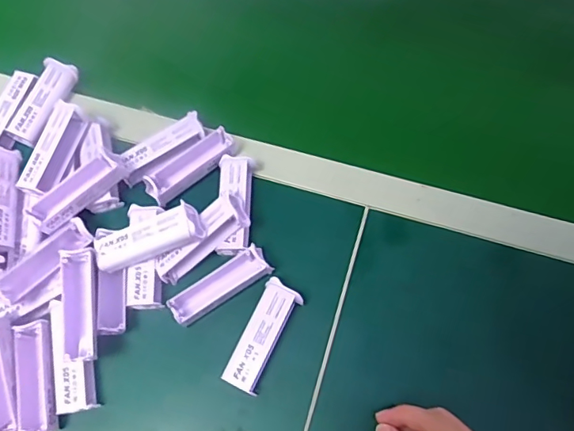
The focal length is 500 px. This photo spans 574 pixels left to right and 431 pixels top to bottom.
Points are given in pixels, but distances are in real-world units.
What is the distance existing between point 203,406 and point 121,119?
12.99 inches

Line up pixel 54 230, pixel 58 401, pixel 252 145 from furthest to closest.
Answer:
pixel 252 145 > pixel 54 230 > pixel 58 401

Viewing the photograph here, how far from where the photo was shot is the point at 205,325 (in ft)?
1.60

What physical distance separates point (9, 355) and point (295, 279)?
0.892 ft

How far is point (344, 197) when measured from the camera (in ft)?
1.74

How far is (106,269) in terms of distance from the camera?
18.69 inches

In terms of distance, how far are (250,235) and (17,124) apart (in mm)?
286

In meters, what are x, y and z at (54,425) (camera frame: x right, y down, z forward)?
(-0.211, 0.190, 0.452)

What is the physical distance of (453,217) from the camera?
1.705 feet

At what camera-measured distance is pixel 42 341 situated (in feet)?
1.52

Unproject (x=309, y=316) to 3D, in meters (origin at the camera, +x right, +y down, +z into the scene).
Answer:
(0.021, 0.097, 0.484)

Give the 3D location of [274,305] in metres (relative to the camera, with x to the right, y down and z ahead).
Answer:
(-0.012, 0.083, 0.464)

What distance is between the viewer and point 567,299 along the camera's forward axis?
0.56 metres

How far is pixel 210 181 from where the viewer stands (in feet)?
1.76

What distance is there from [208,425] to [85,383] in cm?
11.8

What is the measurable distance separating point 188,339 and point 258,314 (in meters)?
0.08

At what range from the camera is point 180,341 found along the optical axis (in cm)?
48.6

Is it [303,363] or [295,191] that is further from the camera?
[295,191]

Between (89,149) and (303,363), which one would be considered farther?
(89,149)

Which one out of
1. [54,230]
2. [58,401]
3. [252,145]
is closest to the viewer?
[58,401]

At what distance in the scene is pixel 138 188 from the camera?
1.769ft

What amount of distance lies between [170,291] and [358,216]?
0.672 feet

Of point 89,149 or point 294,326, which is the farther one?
point 89,149
